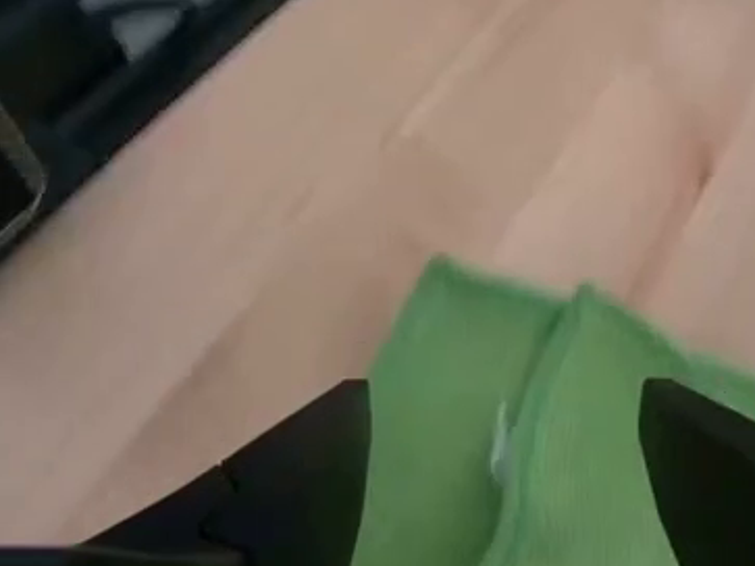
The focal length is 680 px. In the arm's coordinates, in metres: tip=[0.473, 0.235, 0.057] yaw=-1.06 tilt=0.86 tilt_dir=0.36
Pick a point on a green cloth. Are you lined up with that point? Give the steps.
Green cloth: at (514, 564)
Going straight down, the gripper lands at: (449, 488)
Gap right in the image: about 0.016 m
Gap up in the image: about -0.017 m
Image right, in the arm's axes = (cos(yaw), sin(yaw)) = (cos(-1.06), sin(-1.06)) = (0.489, -0.872)
Image up, in the arm's axes = (-sin(yaw), cos(yaw)) = (0.872, 0.489)
Move = gap right * image right + gap up * image up = 0.016 * (0.489, -0.872) + (-0.017) * (0.872, 0.489) = (-0.007, -0.022) m
Goal = tip + move = (0.473, 0.235) + (-0.007, -0.022) = (0.466, 0.213) m
Length of the move = sqrt((-0.007)^2 + (-0.022)^2) = 0.023 m
Lined up (within 0.02 m)? 0.023 >= 0.02, so no
